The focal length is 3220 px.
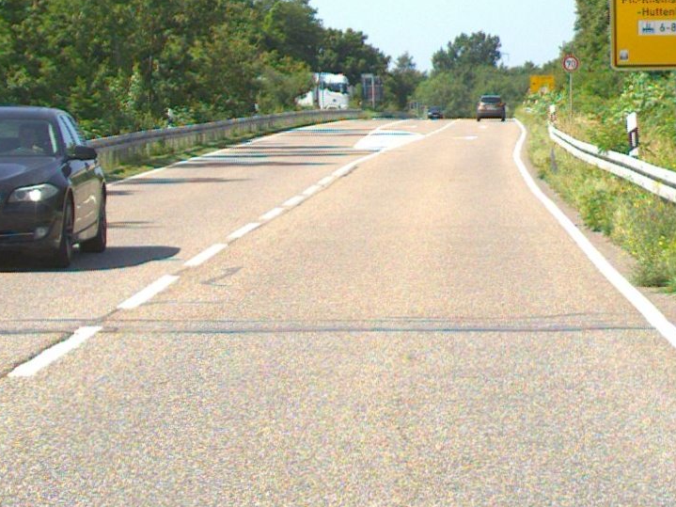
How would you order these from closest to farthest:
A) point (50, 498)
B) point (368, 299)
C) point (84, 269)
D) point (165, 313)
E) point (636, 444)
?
point (50, 498), point (636, 444), point (165, 313), point (368, 299), point (84, 269)

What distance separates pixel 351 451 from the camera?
43.7ft

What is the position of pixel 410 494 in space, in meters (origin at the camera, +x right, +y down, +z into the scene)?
(0.27, 0.88, 11.87)

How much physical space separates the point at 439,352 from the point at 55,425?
4481 mm

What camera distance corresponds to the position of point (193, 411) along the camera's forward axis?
1505 centimetres

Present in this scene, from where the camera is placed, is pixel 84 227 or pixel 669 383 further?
pixel 84 227

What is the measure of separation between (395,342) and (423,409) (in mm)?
4181

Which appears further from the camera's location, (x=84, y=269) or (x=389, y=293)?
(x=84, y=269)

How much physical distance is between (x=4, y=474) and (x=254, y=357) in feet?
19.2

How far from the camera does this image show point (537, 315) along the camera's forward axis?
21937 millimetres

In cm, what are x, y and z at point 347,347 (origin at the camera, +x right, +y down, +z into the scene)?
(5, 55, 1912)

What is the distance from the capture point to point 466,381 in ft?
54.8

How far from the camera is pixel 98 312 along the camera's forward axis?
22.1 m

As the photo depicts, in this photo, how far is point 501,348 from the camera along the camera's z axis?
1893 cm

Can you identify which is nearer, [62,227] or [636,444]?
[636,444]

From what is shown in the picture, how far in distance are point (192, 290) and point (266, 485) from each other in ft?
41.1

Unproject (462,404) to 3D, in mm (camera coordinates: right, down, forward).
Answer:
(592, 714, 15414)

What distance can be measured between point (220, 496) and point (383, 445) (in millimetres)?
1848

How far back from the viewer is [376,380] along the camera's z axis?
16.7m

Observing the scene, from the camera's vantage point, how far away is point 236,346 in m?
19.2

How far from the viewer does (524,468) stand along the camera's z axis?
501 inches

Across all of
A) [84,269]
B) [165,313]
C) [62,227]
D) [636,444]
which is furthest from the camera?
[62,227]

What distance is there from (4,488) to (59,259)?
16989 mm
